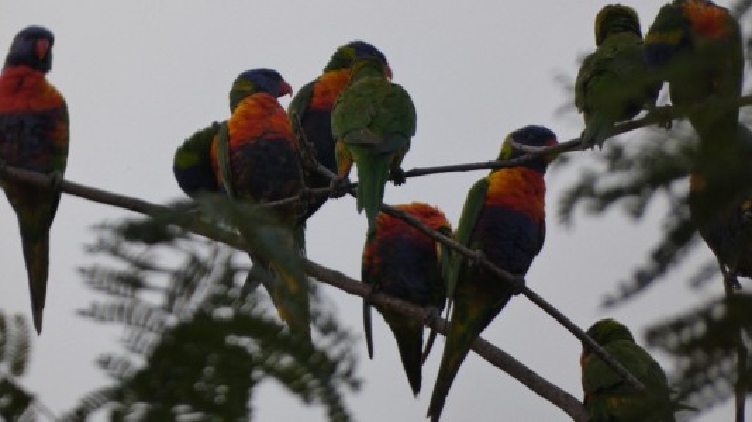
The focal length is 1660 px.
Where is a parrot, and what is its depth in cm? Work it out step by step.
Pixel: (255, 180)
Edges: (235, 79), (309, 338)
Span in the image = √((309 - 235)² + (338 - 79)²) = 269 px
Real span ≈ 24.5 cm
Depth = focal length × real span / span in the image = 1660 × 24.5 / 269 = 151.2 cm
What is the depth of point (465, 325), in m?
1.407
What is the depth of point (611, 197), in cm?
77.3
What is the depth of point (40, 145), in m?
1.450
